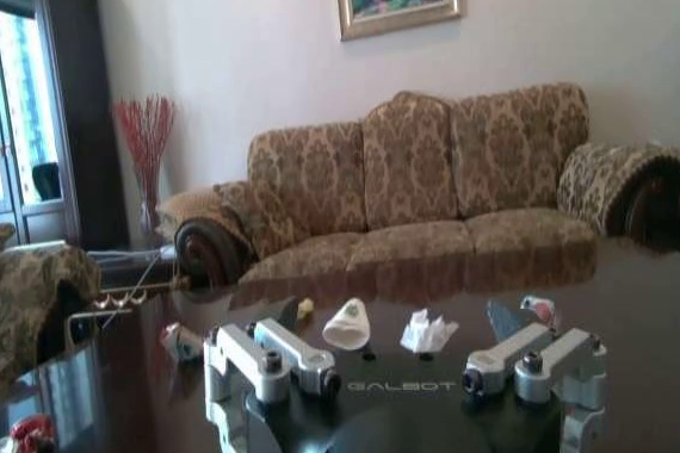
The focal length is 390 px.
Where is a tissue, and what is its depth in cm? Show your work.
Position in the image: (421, 336)
Endpoints: (407, 324), (446, 342)
Span in the image = √((446 − 407)² + (342 − 324)²) = 43 px
Physical span ≈ 8.4 cm
Distance from the camera = focal length × physical span / span in the image = 390 × 8.4 / 43 = 76.2 cm
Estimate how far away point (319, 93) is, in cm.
265.7
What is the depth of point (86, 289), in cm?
154.1
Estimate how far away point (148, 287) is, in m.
1.983
